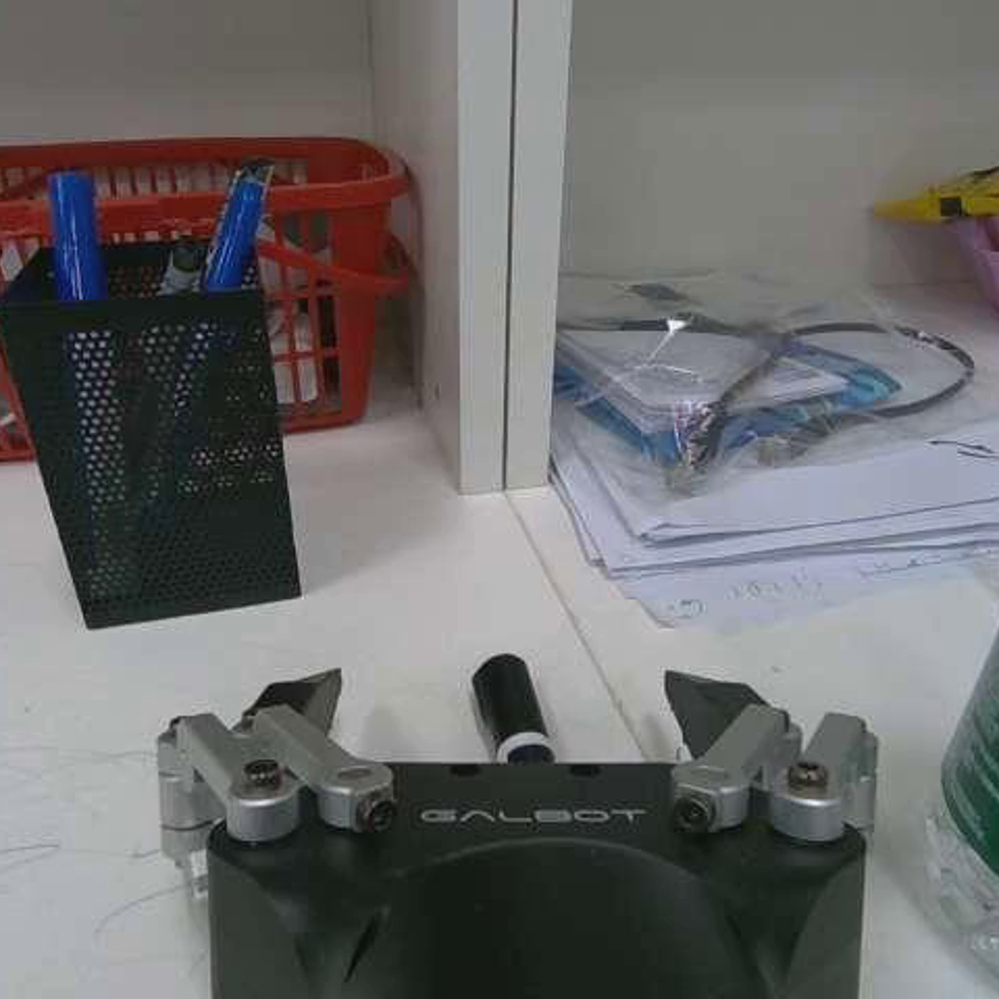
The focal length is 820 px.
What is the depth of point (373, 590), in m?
0.289
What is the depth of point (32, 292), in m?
0.244
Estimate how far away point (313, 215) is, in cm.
33.7
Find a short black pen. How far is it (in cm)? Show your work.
Location: (510, 719)
Edge pixels: (477, 722), (539, 703)
Apparent size = √((539 − 477)² + (722 − 703)²) = 65 px
Physical size ≈ 1.8 cm
Depth = focal length × physical size / apparent size = 820 × 1.8 / 65 = 22.7 cm
